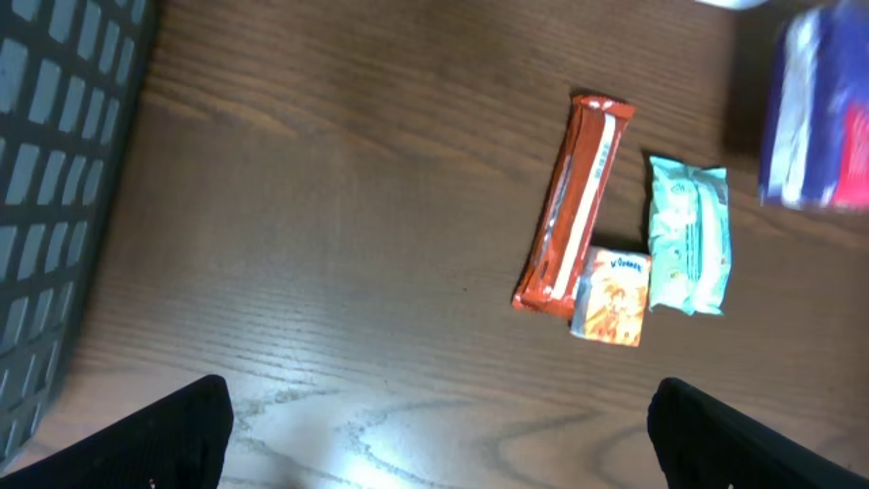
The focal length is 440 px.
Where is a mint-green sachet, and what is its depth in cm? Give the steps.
Location: (689, 222)
Edges: (690, 166), (690, 314)
Apparent size = 314 − 166 = 148 px
Real size ≈ 12.2 cm
Distance from the camera = focal length × real size ÷ apparent size = 440 × 12.2 ÷ 148 = 36.3 cm
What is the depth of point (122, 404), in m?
0.308
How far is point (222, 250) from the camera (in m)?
0.316
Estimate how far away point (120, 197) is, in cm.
30.1
